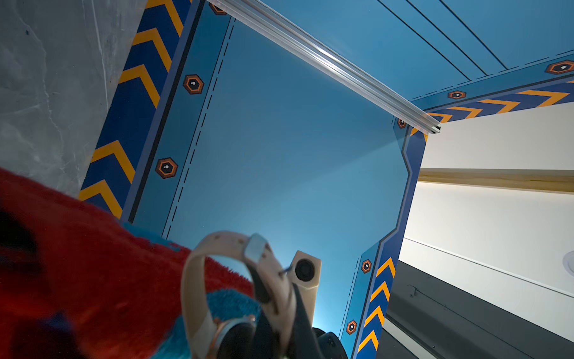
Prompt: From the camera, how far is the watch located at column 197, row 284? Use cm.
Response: 7.6

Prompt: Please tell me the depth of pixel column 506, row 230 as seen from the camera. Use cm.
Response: 136.0

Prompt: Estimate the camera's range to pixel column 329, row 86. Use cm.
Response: 64.9

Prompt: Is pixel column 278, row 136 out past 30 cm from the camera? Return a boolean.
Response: True

